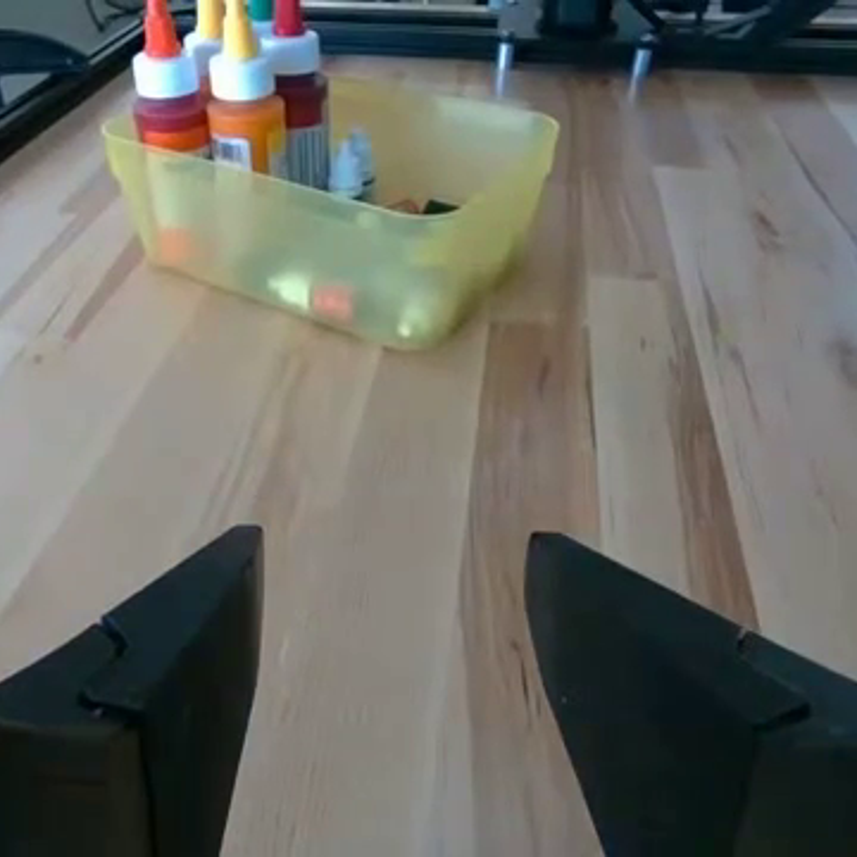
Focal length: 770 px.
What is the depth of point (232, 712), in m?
0.085
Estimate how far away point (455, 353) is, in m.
0.335
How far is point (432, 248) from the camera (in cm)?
30.0
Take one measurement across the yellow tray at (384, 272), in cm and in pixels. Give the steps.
Real size ≈ 19.7 cm
Opposite edges: (111, 166), (521, 238)
Apparent size = √((521 - 111)² + (238 - 166)²) = 416 px
